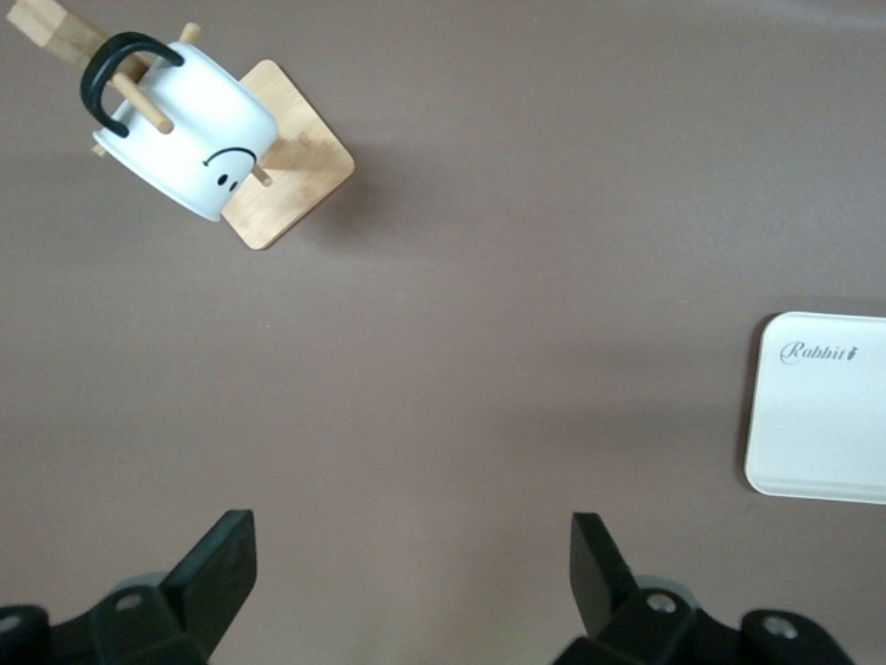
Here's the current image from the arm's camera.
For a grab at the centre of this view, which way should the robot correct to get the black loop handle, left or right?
left

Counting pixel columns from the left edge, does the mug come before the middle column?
yes

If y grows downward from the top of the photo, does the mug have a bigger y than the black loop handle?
yes

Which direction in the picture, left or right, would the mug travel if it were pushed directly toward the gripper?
right

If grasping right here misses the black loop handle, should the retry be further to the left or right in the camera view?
left

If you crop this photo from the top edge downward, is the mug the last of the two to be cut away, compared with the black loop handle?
yes

